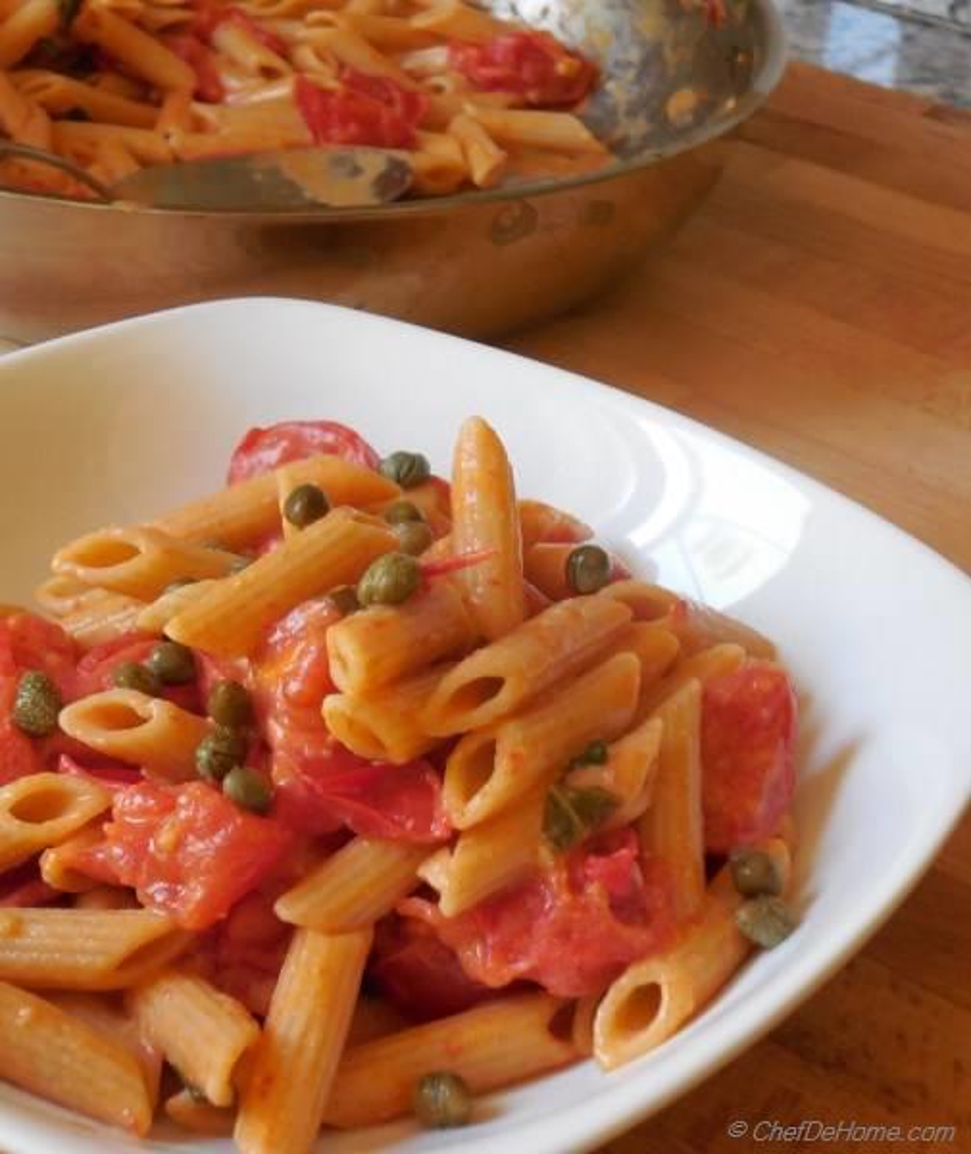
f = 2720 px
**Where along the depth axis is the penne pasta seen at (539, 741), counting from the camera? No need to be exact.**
About 47 cm

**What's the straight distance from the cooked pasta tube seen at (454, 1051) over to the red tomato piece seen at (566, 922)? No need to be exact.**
About 3 cm

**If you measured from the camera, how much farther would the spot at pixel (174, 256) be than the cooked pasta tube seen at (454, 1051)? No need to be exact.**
About 19 cm

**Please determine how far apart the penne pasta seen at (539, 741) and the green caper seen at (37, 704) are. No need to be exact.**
About 9 cm

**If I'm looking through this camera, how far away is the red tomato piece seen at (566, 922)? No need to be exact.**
About 45 cm

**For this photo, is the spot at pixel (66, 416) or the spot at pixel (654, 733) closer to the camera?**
The spot at pixel (654, 733)

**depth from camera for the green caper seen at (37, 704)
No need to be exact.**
About 49 cm

